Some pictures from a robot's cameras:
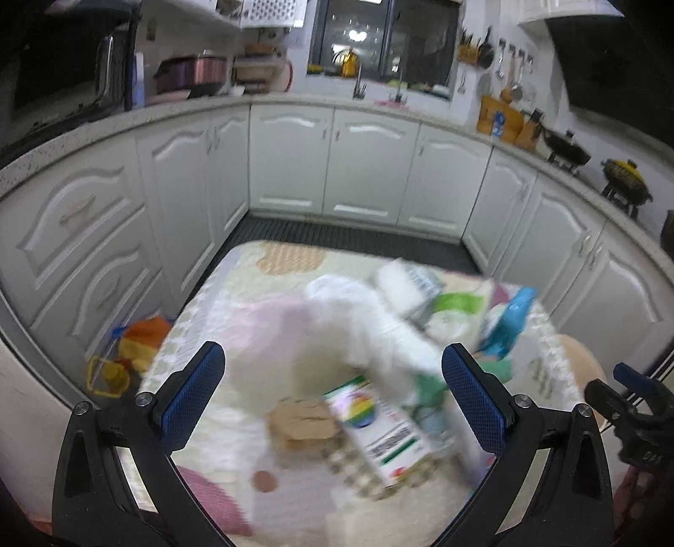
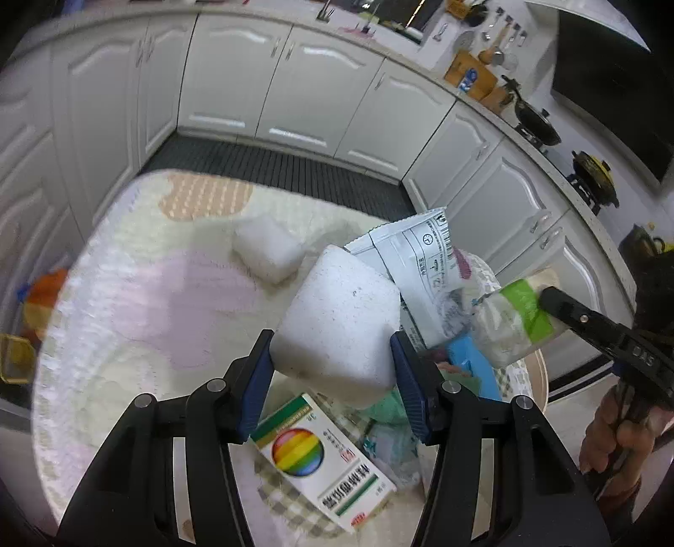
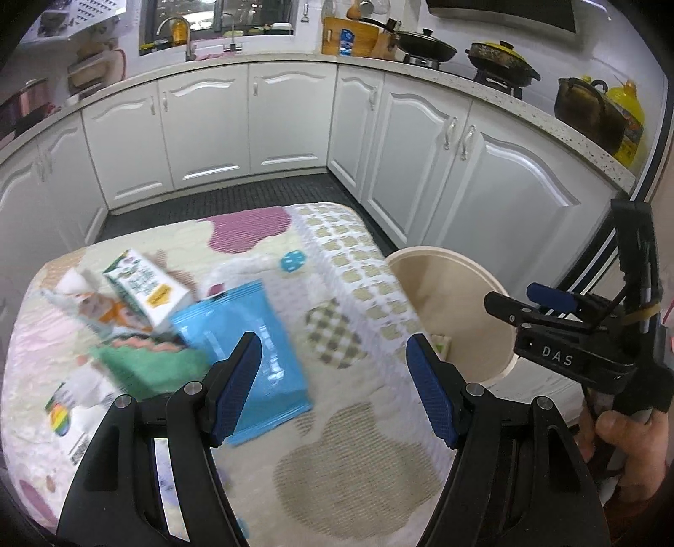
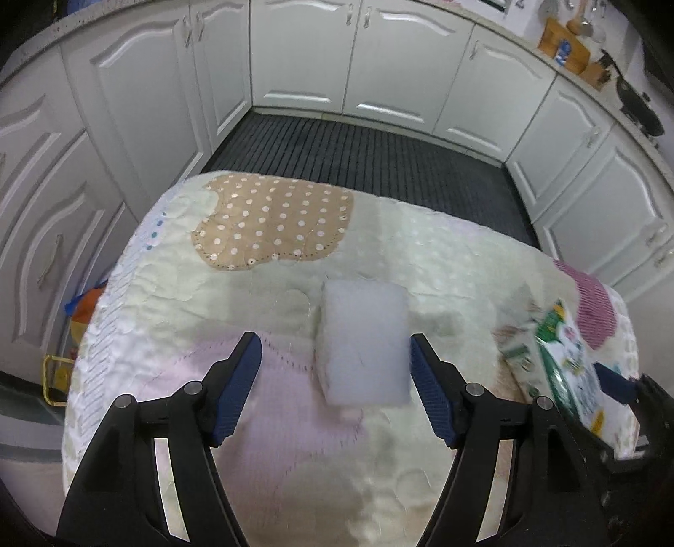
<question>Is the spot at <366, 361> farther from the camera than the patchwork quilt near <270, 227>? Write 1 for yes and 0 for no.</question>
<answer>0</answer>
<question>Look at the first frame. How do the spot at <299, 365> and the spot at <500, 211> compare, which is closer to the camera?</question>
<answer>the spot at <299, 365></answer>
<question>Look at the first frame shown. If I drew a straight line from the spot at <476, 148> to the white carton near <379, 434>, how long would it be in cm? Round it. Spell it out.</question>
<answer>one hundred fifty-two centimetres</answer>
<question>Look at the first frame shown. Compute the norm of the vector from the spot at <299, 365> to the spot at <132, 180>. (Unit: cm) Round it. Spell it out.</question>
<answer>sixty centimetres</answer>
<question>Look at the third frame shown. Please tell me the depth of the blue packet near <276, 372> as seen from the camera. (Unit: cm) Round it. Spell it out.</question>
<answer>eighteen centimetres</answer>
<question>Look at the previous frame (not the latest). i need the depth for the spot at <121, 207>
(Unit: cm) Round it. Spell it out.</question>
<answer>one hundred nine centimetres</answer>
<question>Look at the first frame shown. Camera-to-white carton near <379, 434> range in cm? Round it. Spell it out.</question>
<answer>eighteen centimetres</answer>
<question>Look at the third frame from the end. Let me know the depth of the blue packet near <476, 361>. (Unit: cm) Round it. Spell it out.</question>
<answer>twenty-four centimetres</answer>
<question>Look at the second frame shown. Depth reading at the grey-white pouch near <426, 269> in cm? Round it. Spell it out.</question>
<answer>eighteen centimetres</answer>
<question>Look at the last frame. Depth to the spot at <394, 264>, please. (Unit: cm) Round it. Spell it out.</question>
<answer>sixteen centimetres</answer>
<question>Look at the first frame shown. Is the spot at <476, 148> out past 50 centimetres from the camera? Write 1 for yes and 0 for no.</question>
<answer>1</answer>
